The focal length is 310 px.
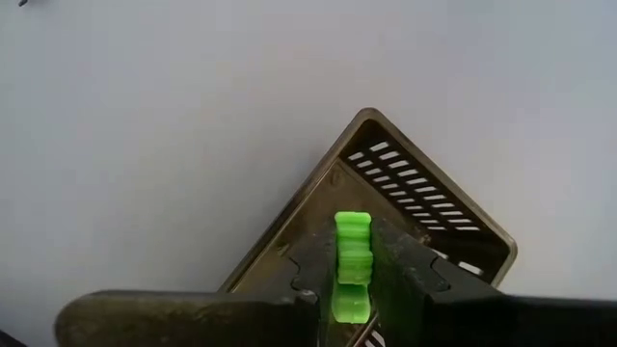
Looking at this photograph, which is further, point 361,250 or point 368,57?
point 368,57

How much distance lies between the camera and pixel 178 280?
0.533 feet

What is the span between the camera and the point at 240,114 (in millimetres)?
172

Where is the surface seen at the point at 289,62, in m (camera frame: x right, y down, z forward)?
(-0.012, -0.066, 0.179)

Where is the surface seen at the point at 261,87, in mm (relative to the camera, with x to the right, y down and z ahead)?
(-28, -50, 175)

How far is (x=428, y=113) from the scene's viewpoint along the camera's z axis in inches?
8.06

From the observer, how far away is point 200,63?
6.54 inches

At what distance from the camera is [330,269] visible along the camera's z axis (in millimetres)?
72

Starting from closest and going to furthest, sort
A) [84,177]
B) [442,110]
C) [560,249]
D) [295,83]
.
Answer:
[84,177] < [295,83] < [442,110] < [560,249]

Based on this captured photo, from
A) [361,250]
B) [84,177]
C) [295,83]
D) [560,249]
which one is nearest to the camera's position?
[361,250]

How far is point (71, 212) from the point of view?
14.9 cm

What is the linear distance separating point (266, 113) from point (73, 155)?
0.10 meters

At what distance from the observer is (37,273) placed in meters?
0.14

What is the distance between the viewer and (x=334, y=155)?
0.14 meters

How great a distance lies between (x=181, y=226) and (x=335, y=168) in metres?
0.09

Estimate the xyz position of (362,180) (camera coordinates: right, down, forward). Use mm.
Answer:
(31, 2, 190)

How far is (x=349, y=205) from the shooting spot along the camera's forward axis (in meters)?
0.19

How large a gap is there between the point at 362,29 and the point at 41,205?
0.20 meters

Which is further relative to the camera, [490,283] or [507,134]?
[507,134]

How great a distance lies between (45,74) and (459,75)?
23.7cm

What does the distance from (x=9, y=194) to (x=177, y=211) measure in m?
0.07

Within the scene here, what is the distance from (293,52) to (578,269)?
0.887 ft

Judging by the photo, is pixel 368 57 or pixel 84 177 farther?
pixel 368 57
